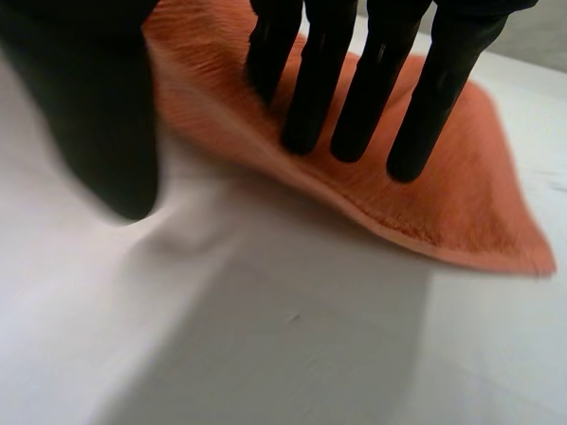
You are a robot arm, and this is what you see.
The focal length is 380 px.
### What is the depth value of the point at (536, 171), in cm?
23.8

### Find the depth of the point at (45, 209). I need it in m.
0.139

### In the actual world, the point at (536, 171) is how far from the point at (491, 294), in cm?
13.1

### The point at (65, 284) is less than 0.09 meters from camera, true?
No.

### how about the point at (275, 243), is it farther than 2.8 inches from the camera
Yes.

